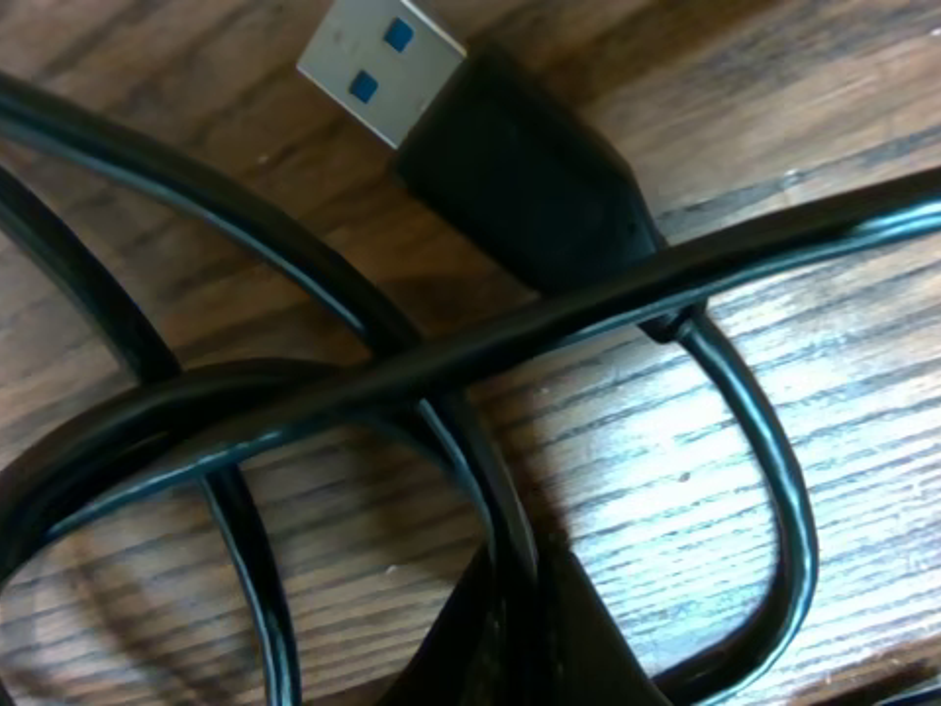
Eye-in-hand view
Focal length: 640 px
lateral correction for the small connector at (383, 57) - left 1.5 centimetres
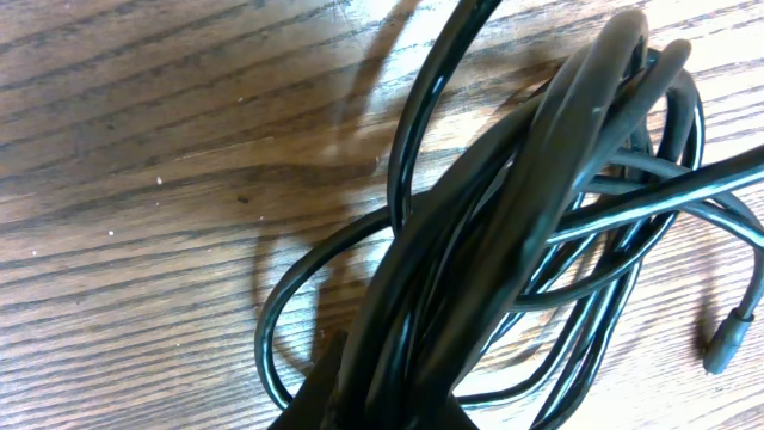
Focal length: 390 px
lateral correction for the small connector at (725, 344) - right 14.0 centimetres
